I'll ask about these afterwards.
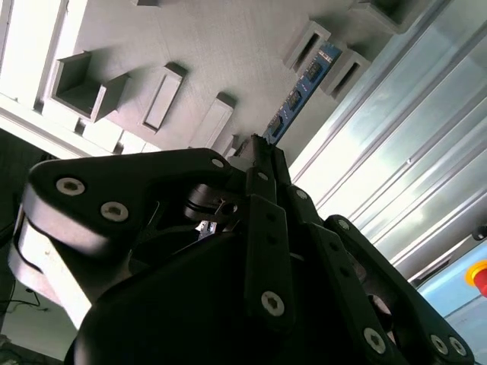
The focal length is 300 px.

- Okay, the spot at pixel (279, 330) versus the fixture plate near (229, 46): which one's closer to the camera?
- The spot at pixel (279, 330)
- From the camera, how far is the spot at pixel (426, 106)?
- 25 centimeters
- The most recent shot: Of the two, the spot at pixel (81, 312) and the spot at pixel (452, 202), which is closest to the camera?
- The spot at pixel (81, 312)
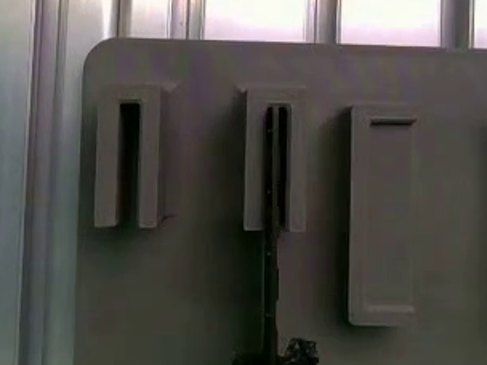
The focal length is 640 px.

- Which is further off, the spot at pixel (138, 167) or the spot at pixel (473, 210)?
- The spot at pixel (473, 210)
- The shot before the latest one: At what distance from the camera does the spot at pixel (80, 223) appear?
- 7 centimeters
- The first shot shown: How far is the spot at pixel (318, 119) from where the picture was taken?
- 25 centimeters
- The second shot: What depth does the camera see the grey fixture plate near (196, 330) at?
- 18 centimeters
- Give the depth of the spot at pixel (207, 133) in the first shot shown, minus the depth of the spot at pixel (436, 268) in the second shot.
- 8 centimeters
